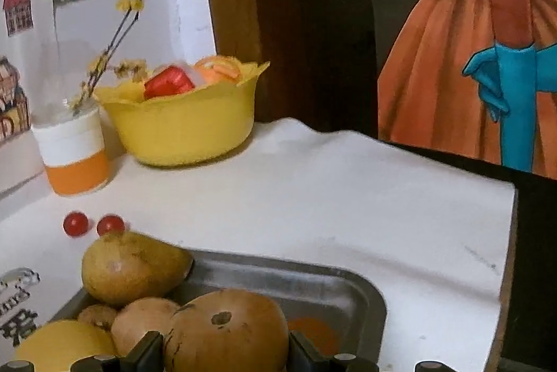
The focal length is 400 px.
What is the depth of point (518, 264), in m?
0.631
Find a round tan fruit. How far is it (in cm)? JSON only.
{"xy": [151, 314], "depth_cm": 20.9}
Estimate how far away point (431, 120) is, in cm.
61.2
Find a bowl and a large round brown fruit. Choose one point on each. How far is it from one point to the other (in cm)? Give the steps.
Bowl: at (198, 125), depth ≈ 41.3 cm
Large round brown fruit: at (227, 340), depth ≈ 12.5 cm
Gap in the image plane ≈ 16.3 cm
Depth gap = 41.3 - 12.5 = 28.8 cm
Straight-line distance = √(gap in the image plane² + depth gap²) = √(16.3² + 28.8²) = 33.1 cm
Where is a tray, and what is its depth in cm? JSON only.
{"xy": [339, 297], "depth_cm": 24.1}
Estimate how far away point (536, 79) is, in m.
0.449
